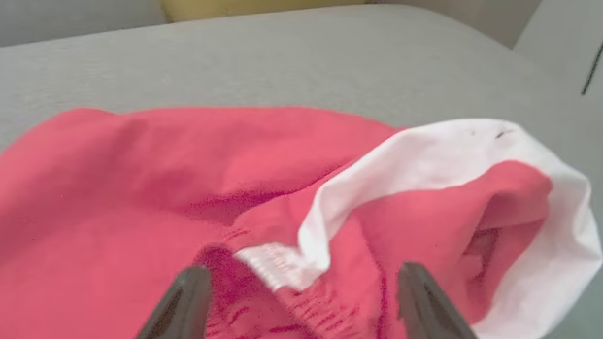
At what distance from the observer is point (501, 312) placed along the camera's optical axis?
0.172m

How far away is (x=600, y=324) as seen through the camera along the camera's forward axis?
0.269m

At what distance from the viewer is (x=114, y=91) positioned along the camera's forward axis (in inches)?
11.95

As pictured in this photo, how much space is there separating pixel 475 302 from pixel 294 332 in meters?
0.073

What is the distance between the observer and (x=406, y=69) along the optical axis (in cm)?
45.7

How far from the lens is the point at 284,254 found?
16.3 centimetres

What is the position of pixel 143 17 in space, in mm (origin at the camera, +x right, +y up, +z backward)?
(-188, 179, -592)

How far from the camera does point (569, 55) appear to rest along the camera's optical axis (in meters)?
0.842

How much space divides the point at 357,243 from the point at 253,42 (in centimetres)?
28.2

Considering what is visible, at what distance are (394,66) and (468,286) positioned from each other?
1.023 ft

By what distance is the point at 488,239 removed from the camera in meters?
0.179

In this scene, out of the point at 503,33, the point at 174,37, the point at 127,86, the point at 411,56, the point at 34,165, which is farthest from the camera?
the point at 503,33

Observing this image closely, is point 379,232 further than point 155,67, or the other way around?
point 155,67

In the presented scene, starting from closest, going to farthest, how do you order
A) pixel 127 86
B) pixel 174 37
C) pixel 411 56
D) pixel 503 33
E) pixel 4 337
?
1. pixel 4 337
2. pixel 127 86
3. pixel 174 37
4. pixel 411 56
5. pixel 503 33

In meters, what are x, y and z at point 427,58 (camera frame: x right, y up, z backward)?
(0.128, 0.111, -0.500)

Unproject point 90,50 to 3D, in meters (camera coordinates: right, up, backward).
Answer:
(-0.145, 0.081, -0.340)

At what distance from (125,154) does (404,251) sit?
11.4 centimetres

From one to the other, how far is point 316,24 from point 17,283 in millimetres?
388

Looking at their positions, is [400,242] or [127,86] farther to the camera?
[127,86]

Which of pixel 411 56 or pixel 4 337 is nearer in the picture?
pixel 4 337

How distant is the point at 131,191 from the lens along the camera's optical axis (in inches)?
7.59

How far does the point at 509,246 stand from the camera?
17.7cm

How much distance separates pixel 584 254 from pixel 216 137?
148 millimetres
